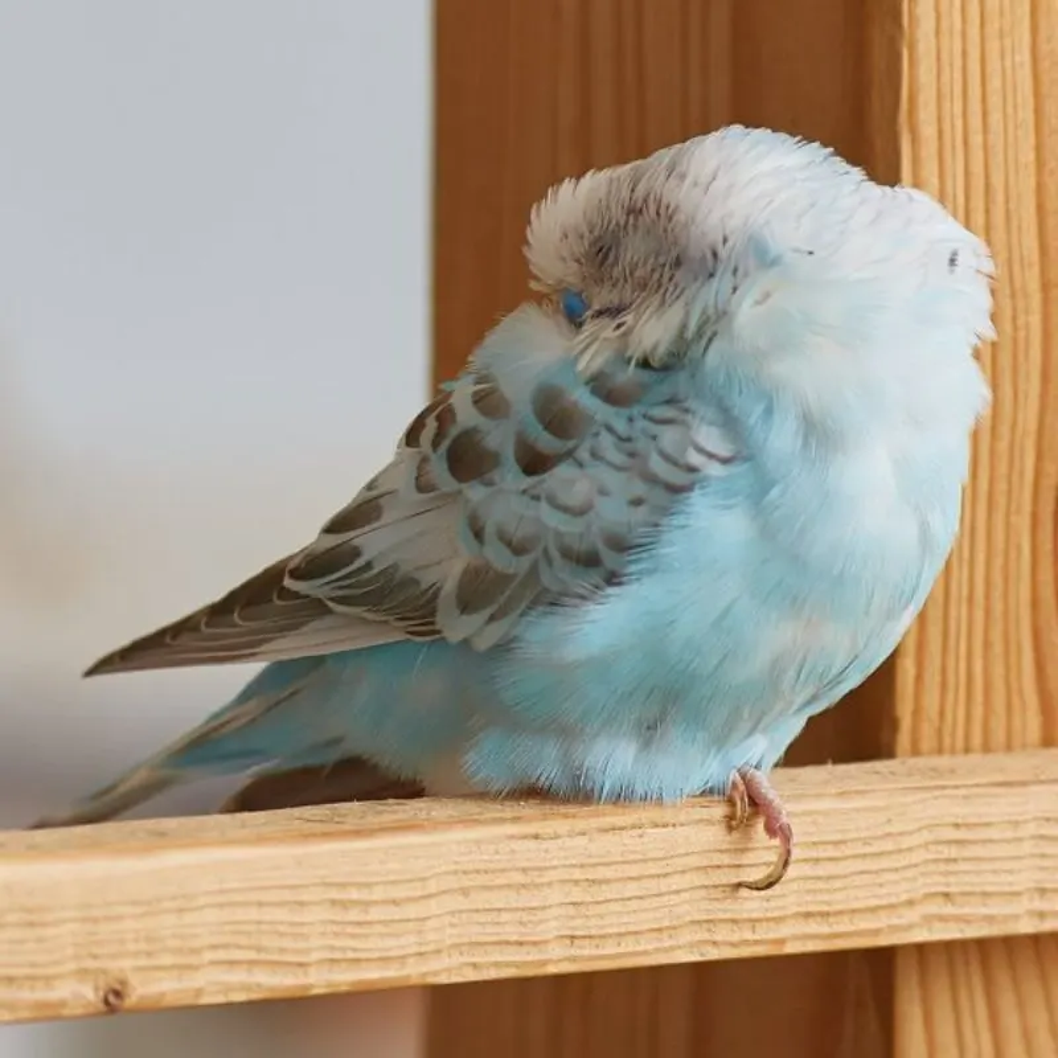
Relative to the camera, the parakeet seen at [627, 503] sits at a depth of 36.3 centimetres.
